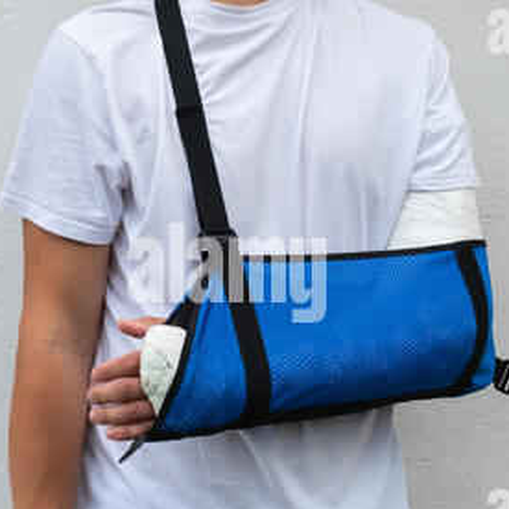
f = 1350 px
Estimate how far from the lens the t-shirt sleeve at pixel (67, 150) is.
The distance from the camera to the t-shirt sleeve at pixel (67, 150) comes out to 1.48 m.
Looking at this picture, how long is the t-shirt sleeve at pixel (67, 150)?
A ruler laid along the t-shirt sleeve at pixel (67, 150) would read about 0.23 m.
